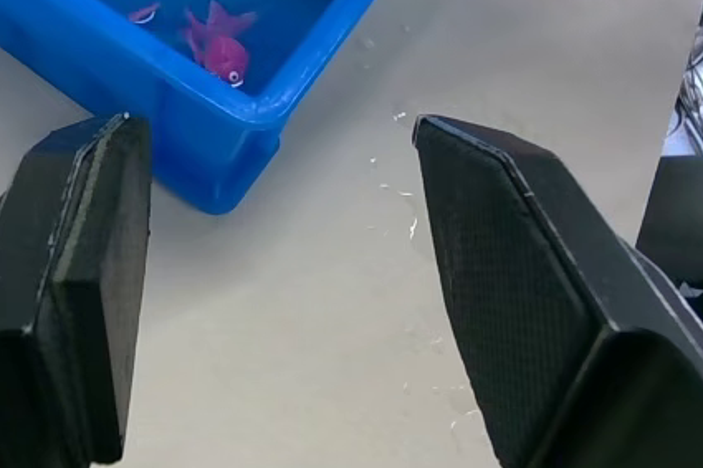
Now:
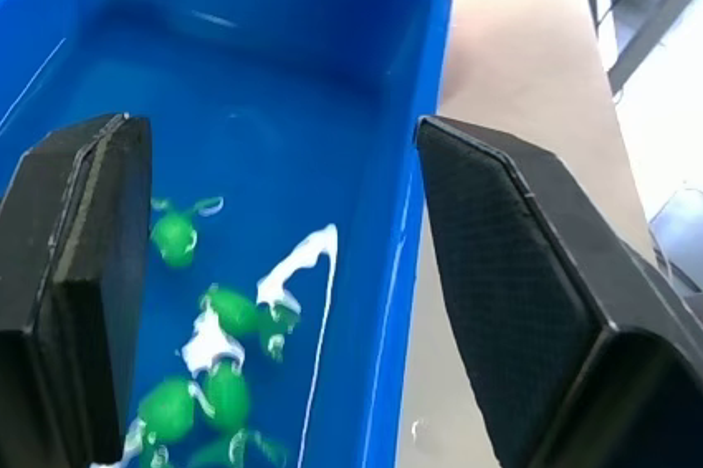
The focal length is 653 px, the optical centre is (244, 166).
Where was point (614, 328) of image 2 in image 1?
on the gripper
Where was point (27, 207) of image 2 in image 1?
on the gripper
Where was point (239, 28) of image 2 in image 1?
out of view
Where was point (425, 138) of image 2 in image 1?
on the gripper
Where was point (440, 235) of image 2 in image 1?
on the gripper
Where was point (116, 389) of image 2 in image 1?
on the gripper
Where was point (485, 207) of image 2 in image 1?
on the gripper
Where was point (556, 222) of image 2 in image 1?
on the gripper
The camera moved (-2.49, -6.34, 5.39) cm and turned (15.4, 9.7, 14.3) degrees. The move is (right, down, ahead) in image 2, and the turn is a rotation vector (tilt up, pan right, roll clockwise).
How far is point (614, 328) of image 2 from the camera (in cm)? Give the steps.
Same point in image 1: it moves with the camera, so can't triangulate
Estimated depth ≈ 5.5 cm
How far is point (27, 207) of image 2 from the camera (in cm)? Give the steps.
Same point in image 1: it moves with the camera, so can't triangulate
Estimated depth ≈ 6.4 cm
